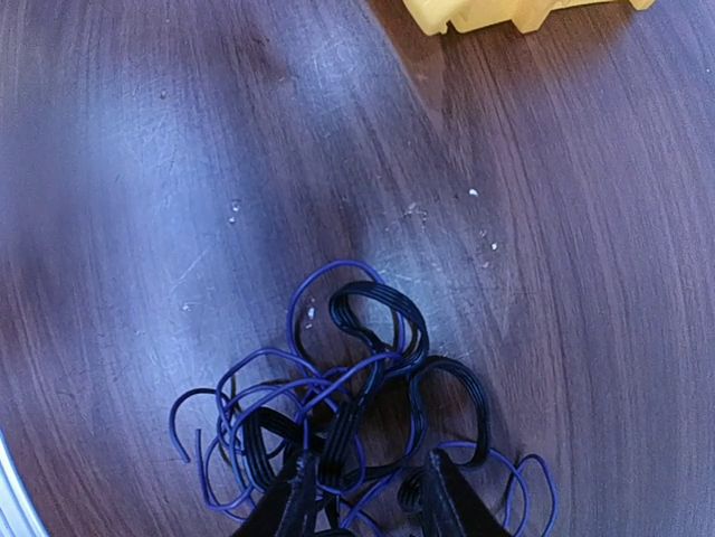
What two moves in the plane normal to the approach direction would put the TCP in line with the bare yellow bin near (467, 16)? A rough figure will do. Right by 4 cm, then up by 13 cm
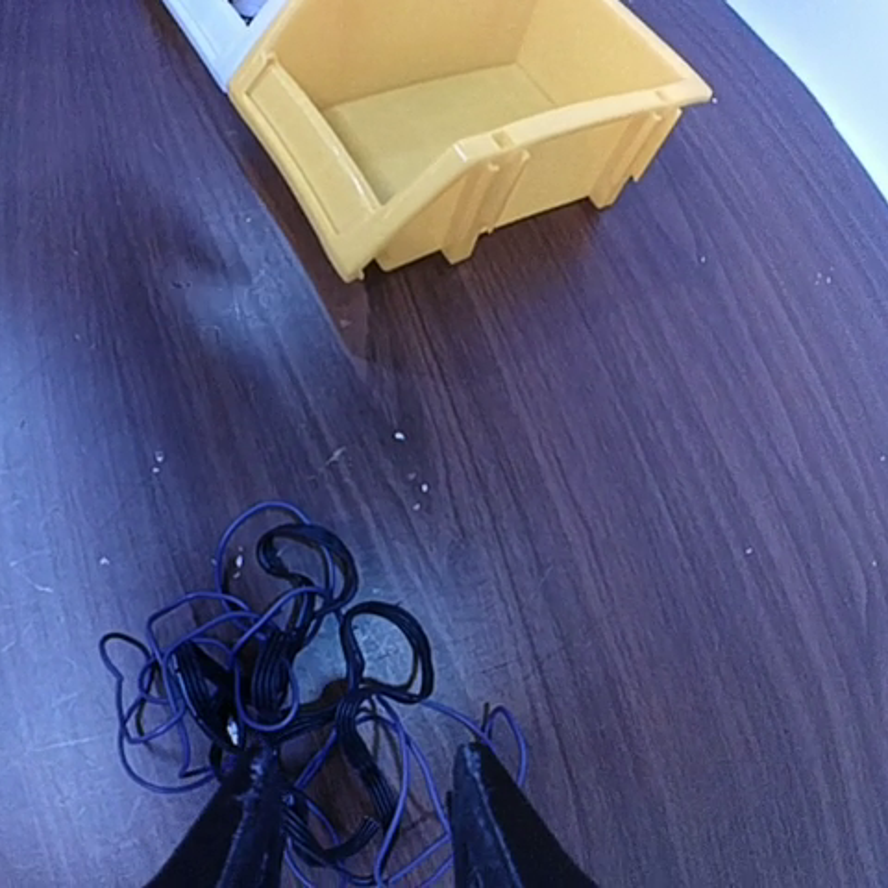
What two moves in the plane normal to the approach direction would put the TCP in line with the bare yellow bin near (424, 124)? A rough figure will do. Right by 3 cm, then up by 12 cm
